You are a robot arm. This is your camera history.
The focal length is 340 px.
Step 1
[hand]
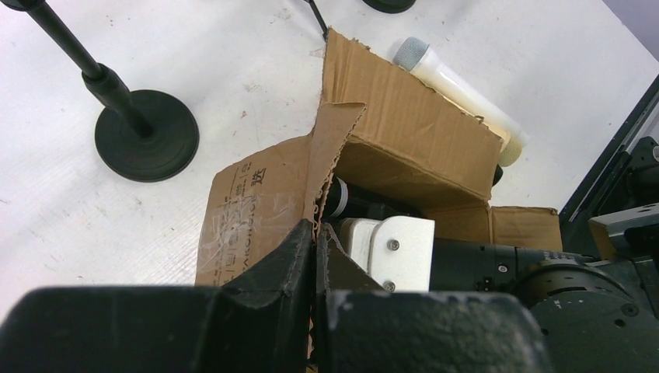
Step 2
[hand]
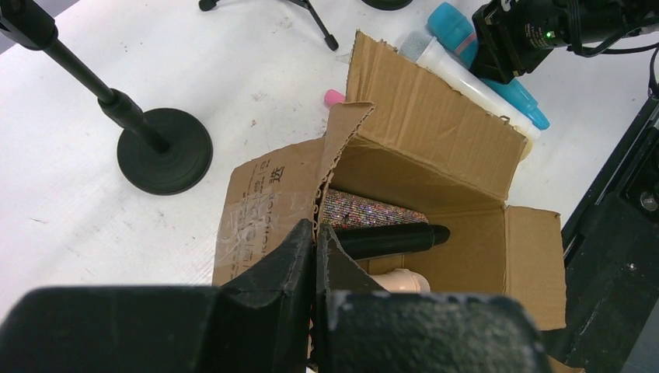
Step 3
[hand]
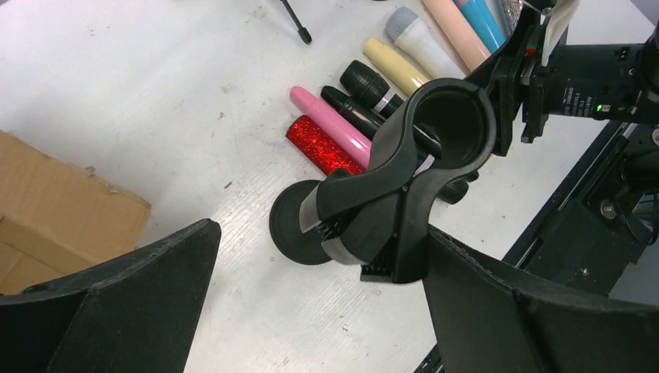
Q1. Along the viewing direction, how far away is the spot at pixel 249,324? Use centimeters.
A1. Looks like 41.6 cm.

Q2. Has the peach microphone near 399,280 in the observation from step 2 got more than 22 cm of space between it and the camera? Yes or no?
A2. yes

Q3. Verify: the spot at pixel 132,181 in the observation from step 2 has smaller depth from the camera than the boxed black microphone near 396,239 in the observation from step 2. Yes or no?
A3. no

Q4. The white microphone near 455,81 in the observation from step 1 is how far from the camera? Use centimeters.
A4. Close to 47.0 cm.

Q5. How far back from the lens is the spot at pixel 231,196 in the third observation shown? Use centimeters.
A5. That's 43.1 cm.

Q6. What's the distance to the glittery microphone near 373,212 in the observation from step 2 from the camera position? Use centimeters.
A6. Looks like 34.5 cm.

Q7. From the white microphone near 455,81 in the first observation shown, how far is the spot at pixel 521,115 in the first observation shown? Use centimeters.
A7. Looks like 14.6 cm.

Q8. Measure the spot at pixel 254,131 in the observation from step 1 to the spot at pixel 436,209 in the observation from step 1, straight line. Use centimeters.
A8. Looks like 23.9 cm.

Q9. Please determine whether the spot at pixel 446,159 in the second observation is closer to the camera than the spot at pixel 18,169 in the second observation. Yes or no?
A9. yes

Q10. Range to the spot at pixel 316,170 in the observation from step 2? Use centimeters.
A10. Its depth is about 15.4 cm.

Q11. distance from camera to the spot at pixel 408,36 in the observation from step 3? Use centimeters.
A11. Looks like 46.0 cm.

